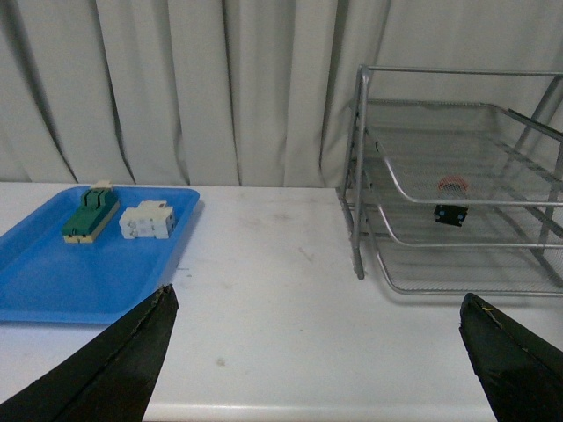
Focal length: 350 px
What depth does the camera see the white block at (146,220) at?
Answer:
556 millimetres.
Find the depth of the white table at (265,290).
Answer:
475 millimetres.
800 millimetres: is the point at (405,95) farther than that from the camera? Answer yes or no.
Answer:
No.
Judging from the image, how far is the white block at (146,220) from the white table at (265,290)?
Answer:
229 millimetres.
The green block at (91,214) and the point at (177,348): which one is nearer to the camera?
Answer:
The point at (177,348).
